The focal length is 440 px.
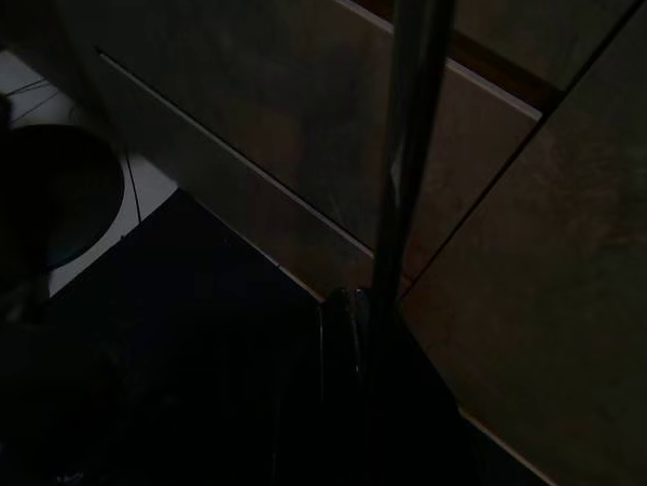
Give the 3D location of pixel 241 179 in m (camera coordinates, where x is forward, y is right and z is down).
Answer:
(0.551, -0.106, -0.081)

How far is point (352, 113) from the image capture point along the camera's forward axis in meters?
0.317

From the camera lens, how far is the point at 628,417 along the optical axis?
372 millimetres

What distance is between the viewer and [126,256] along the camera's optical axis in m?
0.807

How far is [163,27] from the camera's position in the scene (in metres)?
0.400

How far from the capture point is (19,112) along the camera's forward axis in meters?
0.906

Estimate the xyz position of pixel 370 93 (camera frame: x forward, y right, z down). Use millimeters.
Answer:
(290, 32, -101)

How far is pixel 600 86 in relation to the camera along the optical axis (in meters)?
0.195

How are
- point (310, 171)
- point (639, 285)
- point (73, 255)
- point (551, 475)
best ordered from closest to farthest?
point (639, 285) < point (310, 171) < point (551, 475) < point (73, 255)

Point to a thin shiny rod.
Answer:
(409, 150)

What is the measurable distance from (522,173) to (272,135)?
240 mm

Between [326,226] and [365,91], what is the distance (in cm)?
21.3

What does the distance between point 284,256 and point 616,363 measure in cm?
44.8

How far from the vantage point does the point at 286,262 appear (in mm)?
685

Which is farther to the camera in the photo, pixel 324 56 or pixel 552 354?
pixel 552 354

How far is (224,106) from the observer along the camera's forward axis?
1.430 feet

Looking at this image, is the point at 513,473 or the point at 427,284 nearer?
the point at 427,284

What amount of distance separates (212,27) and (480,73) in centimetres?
23.0
